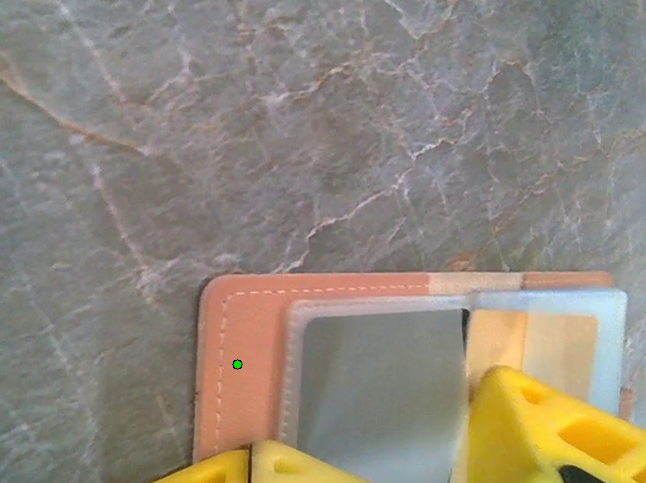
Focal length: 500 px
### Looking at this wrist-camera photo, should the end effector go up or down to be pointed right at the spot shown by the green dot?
up

